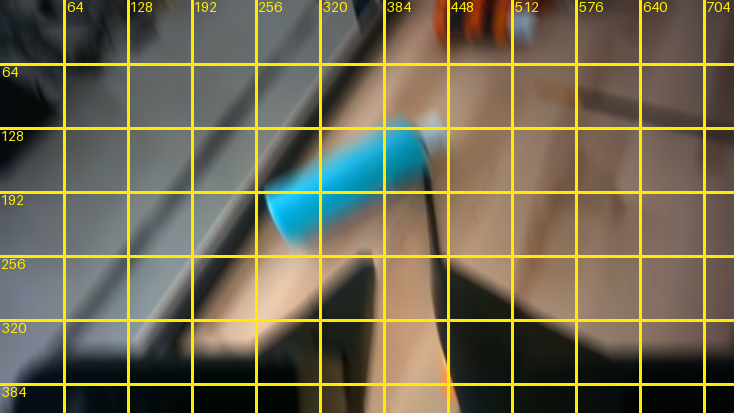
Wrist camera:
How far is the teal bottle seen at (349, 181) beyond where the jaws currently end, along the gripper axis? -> About 19.6 centimeters
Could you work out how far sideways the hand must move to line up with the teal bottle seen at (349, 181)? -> Left by 2.8 centimeters
